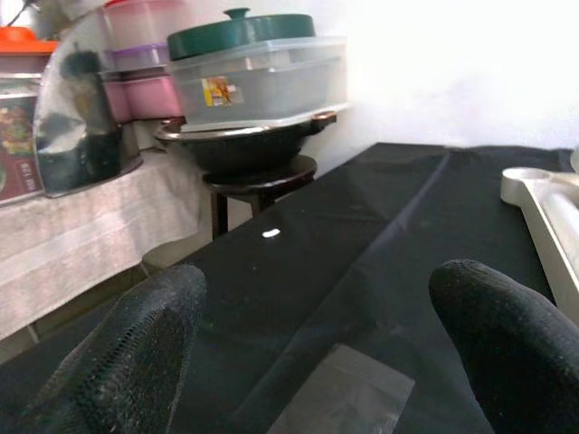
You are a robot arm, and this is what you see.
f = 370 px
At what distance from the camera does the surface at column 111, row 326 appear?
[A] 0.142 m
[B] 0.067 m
[B]
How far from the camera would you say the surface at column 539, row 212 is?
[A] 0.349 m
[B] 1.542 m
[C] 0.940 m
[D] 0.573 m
[A]
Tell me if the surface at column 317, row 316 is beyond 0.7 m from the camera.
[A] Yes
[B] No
[B]
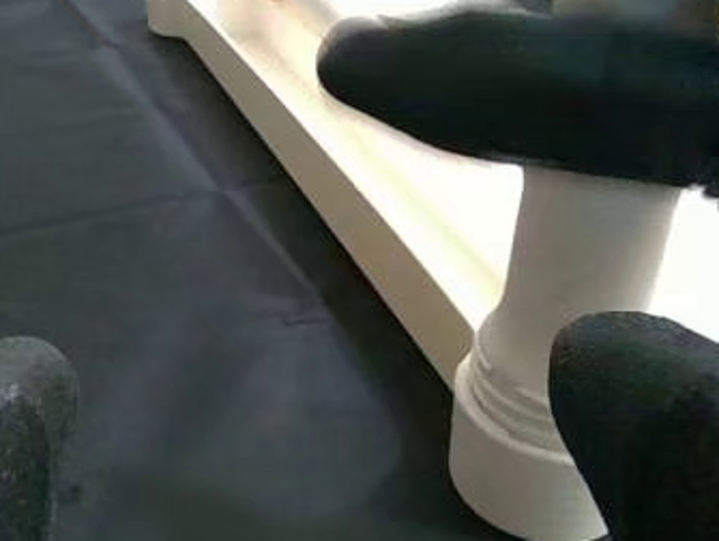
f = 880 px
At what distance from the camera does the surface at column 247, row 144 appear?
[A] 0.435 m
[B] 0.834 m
[A]
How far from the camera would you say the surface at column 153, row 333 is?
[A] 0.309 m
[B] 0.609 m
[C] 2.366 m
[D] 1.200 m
[A]
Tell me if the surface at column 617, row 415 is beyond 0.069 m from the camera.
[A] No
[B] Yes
[B]
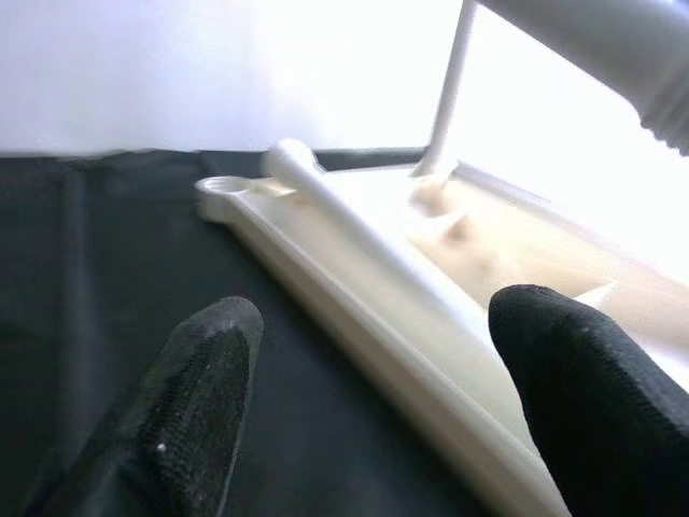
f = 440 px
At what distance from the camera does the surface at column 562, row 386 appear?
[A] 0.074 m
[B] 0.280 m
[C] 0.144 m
[A]
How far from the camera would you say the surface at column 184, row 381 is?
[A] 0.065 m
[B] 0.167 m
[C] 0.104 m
[A]
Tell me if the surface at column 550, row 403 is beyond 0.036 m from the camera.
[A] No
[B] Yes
[B]
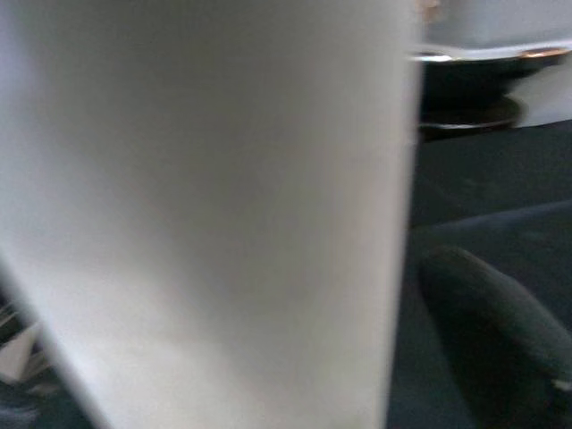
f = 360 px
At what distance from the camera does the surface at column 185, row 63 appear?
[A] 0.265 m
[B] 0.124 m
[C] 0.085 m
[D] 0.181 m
[C]
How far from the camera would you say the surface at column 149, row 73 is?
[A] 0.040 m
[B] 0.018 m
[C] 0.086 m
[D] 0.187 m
[C]
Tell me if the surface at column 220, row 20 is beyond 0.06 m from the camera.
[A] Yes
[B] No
[A]
